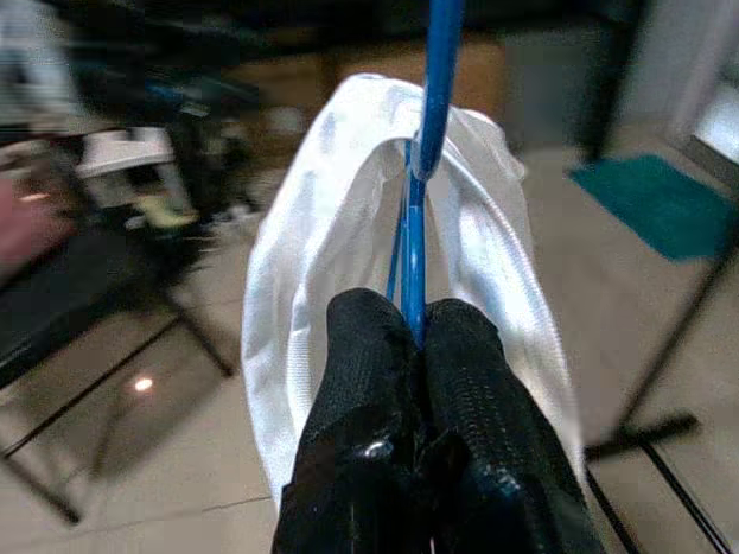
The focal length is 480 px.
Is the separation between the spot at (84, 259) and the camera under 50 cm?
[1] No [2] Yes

1

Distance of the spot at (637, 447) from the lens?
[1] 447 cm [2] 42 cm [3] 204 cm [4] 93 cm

4

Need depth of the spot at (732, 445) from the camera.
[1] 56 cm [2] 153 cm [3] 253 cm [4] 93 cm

4

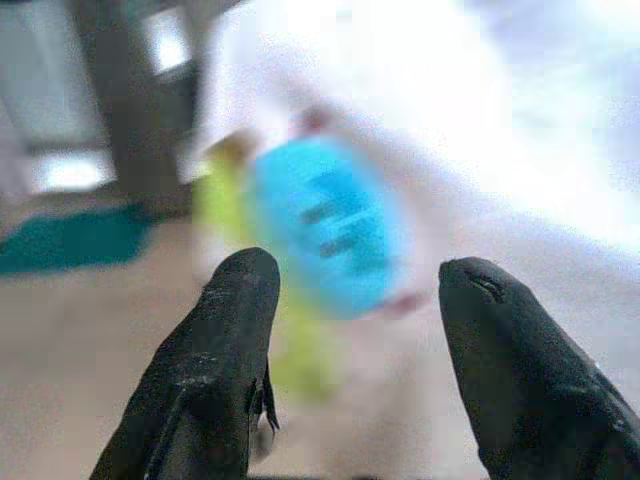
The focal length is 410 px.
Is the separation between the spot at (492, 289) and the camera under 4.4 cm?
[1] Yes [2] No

2

